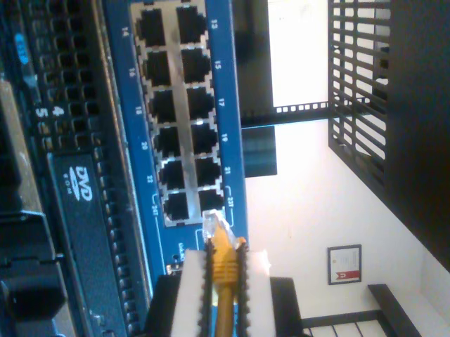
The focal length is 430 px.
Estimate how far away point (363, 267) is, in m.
3.776
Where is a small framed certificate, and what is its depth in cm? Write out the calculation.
Location: (344, 264)
Opposite edges: (328, 265), (361, 264)
Size in pixels = √((361 - 328)² + (265 - 264)²) = 33 px
Physical size ≈ 29.6 cm
Distance from the camera = focal length · physical size / size in pixels = 430 · 29.6 / 33 = 385.7 cm
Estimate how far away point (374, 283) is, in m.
3.811
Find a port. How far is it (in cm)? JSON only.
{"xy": [209, 201], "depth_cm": 17.9}
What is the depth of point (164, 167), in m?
0.172
